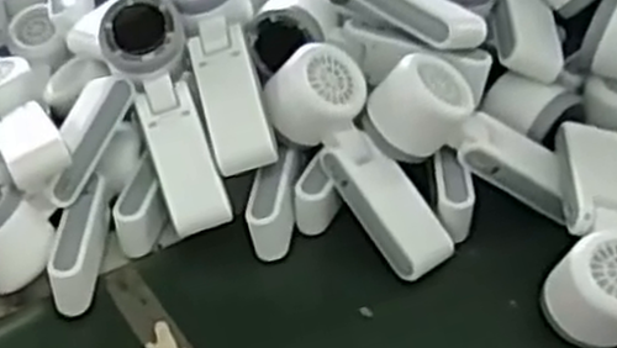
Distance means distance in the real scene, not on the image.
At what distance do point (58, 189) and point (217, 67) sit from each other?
0.14 m

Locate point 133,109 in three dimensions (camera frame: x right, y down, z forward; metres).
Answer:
(-0.122, -0.046, 0.662)

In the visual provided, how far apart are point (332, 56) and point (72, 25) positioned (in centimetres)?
21.9

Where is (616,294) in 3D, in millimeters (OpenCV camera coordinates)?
(174, 69, 577)

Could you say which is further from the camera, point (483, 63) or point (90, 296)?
point (483, 63)

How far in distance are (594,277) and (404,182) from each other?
13.7 cm

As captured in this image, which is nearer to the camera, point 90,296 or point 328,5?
point 90,296

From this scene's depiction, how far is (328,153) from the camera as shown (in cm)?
65.0

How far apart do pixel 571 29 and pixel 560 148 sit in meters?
0.10

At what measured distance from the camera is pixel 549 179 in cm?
67.1

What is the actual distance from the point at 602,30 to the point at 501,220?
0.497 feet

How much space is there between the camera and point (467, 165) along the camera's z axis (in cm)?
66.6

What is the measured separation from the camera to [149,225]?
648mm

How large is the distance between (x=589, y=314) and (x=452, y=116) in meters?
0.15

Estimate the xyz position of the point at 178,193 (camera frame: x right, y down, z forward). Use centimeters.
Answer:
(-8.7, 1.3, 63.9)

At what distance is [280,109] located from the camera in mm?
655

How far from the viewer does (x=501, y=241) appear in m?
0.66

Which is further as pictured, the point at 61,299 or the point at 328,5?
the point at 328,5

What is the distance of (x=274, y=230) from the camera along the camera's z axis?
2.142ft

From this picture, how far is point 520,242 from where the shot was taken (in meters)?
0.66

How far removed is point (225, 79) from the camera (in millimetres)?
655
